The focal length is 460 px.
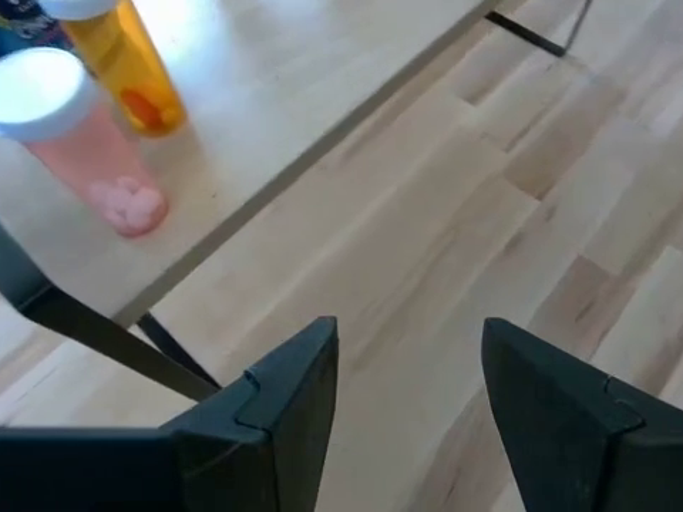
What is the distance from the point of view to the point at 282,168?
179 mm

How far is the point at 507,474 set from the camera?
0.841 ft

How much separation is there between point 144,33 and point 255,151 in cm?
5.3

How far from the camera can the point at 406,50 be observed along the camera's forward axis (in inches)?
7.97

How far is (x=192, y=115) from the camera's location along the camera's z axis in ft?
0.634

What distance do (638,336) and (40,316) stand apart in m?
0.318

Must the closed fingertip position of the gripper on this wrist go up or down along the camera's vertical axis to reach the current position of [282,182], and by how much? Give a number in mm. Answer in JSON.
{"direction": "up", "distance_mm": 49}

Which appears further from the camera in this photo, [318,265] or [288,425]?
[318,265]

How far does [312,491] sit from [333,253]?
0.250 meters

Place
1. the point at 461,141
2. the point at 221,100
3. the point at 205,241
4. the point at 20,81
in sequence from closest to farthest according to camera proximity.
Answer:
1. the point at 20,81
2. the point at 205,241
3. the point at 221,100
4. the point at 461,141

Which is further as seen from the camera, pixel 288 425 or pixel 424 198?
pixel 424 198

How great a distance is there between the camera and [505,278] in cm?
31.1

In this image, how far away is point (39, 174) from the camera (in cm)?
18.5

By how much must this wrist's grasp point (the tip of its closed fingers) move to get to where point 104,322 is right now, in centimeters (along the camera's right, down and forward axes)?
(-9.4, 0.1, 4.4)

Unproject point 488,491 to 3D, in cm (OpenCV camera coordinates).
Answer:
(8.4, 13.4, 25.3)

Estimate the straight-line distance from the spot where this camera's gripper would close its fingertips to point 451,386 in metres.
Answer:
0.190

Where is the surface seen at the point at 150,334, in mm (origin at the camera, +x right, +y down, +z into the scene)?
(-124, 52, 309)

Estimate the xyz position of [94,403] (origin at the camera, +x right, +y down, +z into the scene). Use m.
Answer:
(-0.151, 0.091, 0.293)

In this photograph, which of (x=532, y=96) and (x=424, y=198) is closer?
(x=424, y=198)

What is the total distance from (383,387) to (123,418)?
15.9cm

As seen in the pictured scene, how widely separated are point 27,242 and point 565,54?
429 mm

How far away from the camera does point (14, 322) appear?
1.057 feet

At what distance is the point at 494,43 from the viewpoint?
0.414 meters

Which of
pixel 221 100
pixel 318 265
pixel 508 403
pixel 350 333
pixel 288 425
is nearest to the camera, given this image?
pixel 288 425

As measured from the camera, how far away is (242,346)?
303mm

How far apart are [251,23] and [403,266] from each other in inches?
6.95

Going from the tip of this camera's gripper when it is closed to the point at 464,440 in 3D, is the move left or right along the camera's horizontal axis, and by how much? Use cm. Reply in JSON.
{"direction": "right", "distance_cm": 5.4}
